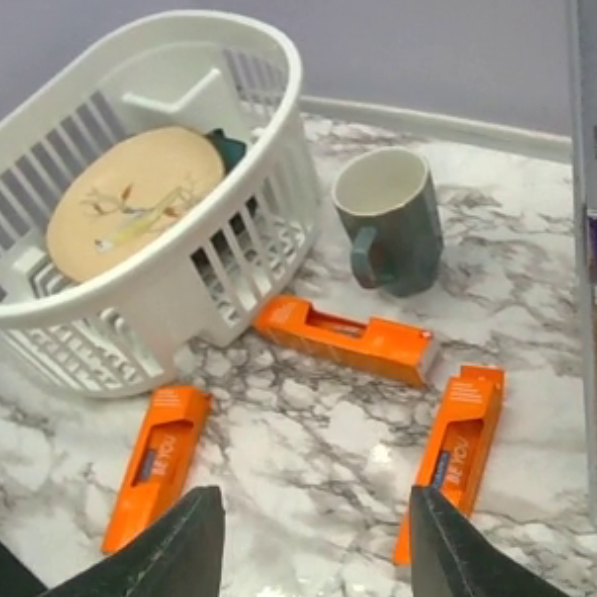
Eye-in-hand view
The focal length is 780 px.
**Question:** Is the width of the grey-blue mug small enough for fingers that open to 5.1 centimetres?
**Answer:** no

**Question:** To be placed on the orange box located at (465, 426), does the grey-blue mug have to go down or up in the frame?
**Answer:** down

